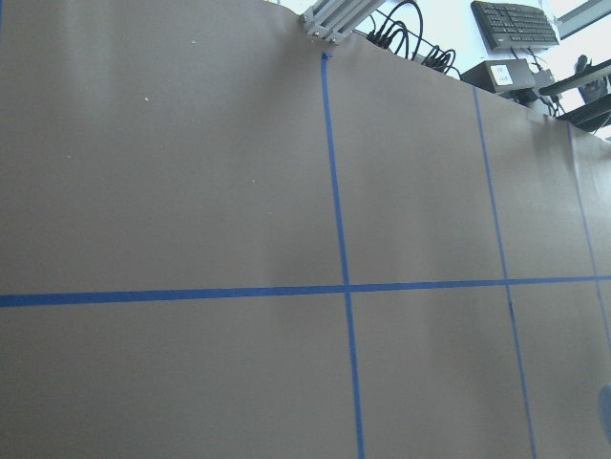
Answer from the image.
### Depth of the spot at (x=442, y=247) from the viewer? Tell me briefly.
Roughly 72.0cm.

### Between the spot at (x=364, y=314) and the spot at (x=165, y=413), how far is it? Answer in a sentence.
It comes to 27.9cm.

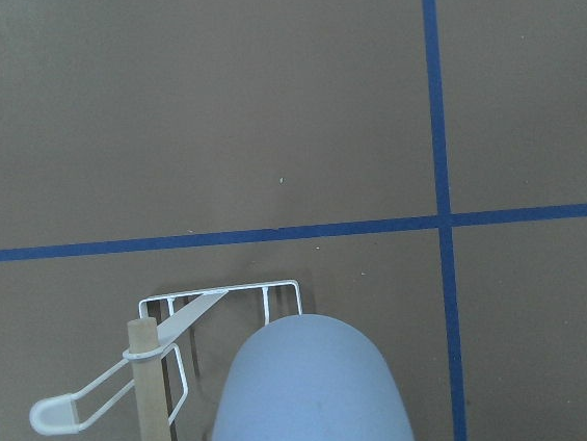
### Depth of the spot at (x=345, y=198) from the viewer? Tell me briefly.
Roughly 38.7cm.

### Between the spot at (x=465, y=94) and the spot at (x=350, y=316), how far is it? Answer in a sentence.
It comes to 19.6cm.

